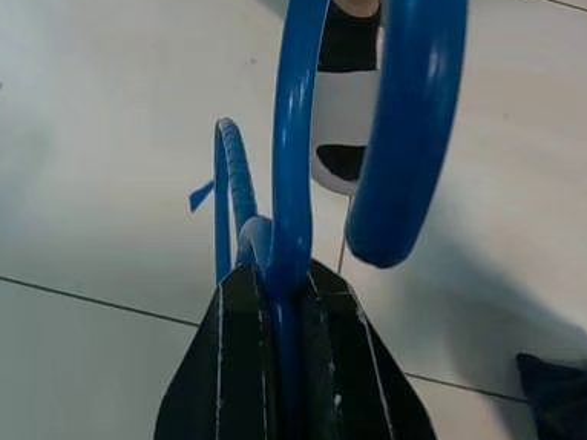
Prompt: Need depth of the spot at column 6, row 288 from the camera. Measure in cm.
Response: 67.7 cm

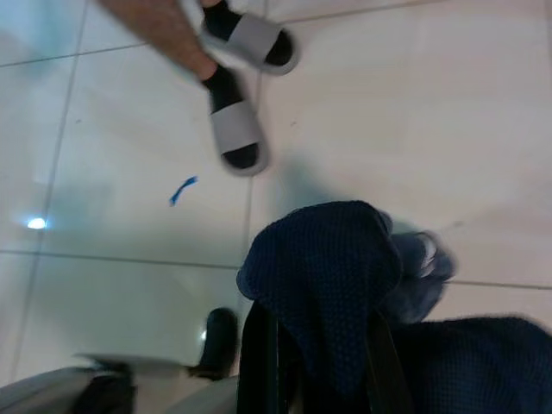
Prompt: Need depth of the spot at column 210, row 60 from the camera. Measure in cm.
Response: 69.2 cm

